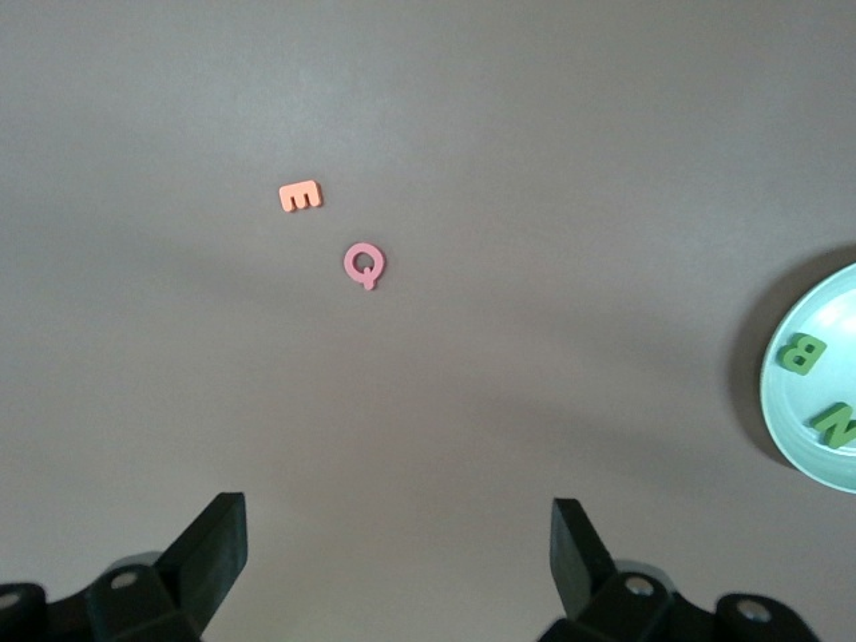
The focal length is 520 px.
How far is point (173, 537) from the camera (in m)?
0.512
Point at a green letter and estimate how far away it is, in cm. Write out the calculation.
Pixel: (797, 357)
Edge pixels: (787, 370), (812, 336)
Span in the image = √((812 - 787)² + (370 - 336)²) = 42 px
Actual span ≈ 3.2 cm
Distance from the camera = focal length · actual span / span in the image = 520 · 3.2 / 42 = 39.6 cm
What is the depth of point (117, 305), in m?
0.463
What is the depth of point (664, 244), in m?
0.411
